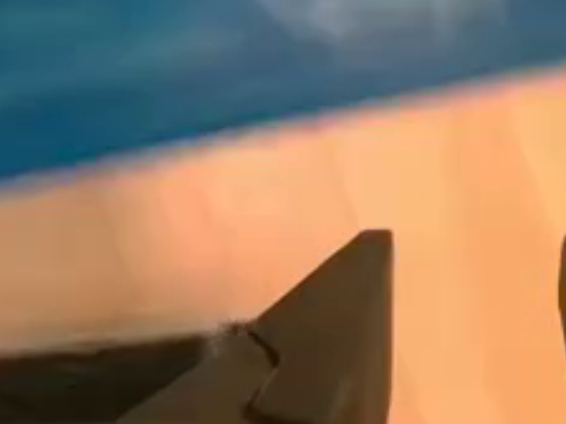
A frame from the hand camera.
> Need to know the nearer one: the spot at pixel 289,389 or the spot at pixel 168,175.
The spot at pixel 289,389.
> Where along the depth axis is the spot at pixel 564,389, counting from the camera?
About 6.8 inches.
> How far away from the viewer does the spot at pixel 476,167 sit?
About 6.8 inches.
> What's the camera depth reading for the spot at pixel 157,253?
About 5.9 inches.
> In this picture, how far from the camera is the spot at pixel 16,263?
About 5.6 inches.
